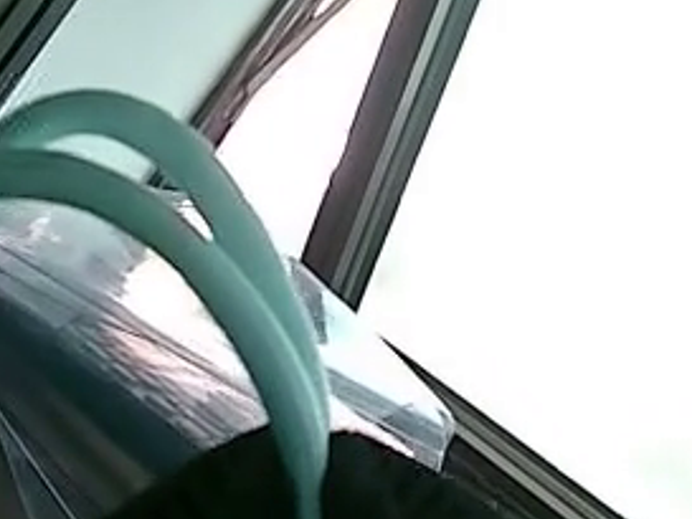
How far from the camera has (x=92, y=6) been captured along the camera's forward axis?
2.343 ft

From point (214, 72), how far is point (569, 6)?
0.311m

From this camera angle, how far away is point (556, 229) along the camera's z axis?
0.903 metres

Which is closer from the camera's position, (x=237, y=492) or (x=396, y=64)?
(x=237, y=492)

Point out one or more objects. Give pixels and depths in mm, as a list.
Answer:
- pouch (112,305): 556 mm

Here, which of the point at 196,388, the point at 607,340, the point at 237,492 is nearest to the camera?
the point at 237,492

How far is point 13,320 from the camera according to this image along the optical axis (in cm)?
52.0

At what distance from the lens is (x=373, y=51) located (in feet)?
3.129

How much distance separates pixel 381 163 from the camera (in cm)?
95.7

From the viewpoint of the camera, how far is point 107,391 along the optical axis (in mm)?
506

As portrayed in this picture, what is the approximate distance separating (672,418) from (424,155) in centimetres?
30.5

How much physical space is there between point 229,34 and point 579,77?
292 millimetres

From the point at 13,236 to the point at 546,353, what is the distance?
47.0 cm

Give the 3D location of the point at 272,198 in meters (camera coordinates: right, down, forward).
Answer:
(-0.059, -0.049, 0.917)

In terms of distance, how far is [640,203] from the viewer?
34.41 inches

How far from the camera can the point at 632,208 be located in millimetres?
877

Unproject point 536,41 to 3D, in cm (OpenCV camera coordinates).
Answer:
(15.8, -18.1, 94.2)

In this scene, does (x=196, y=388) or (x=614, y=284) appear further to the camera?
(x=614, y=284)
